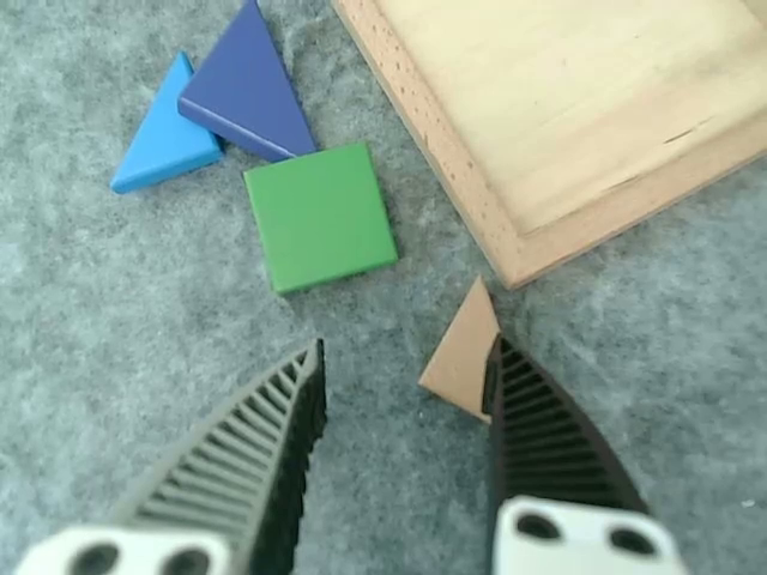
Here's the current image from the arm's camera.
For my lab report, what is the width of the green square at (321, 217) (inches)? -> Looks like 1.2 inches.
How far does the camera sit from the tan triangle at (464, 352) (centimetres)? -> I'd estimate 13.4 centimetres.
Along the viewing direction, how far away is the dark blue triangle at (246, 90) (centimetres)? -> The camera is 14.5 centimetres from the dark blue triangle at (246, 90).
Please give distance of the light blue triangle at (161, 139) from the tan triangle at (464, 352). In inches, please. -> Somewhere around 3.9 inches.
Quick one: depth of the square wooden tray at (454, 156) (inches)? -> It's about 5.6 inches away.
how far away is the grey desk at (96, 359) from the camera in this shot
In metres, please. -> Depth: 0.143 metres.
